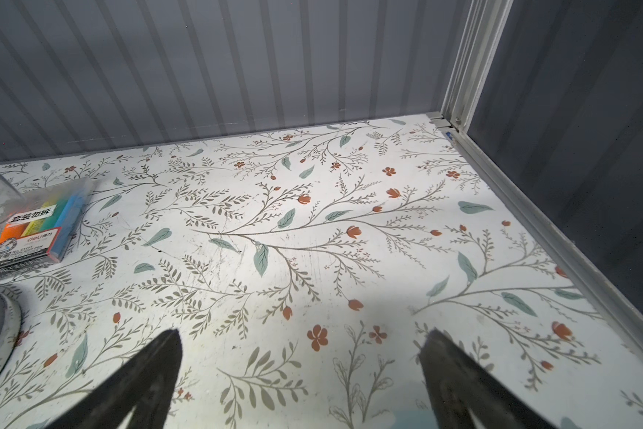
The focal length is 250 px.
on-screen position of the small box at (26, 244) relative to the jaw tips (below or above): above
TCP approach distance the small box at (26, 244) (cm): 16.7
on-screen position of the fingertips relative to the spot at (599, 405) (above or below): above
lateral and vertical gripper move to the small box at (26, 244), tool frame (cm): left: 30.4, down: 7.5
